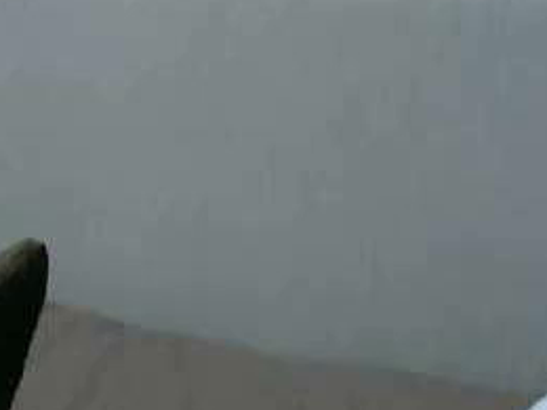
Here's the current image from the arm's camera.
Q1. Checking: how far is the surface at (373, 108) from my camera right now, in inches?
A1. 31.0in

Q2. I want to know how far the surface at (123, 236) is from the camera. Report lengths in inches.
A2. 33.6in

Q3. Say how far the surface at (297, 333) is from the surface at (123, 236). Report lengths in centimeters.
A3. 23.7cm

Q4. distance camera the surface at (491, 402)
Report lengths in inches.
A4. 26.4in

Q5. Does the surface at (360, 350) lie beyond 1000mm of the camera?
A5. Nope

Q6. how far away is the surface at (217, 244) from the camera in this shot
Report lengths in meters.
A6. 0.835m

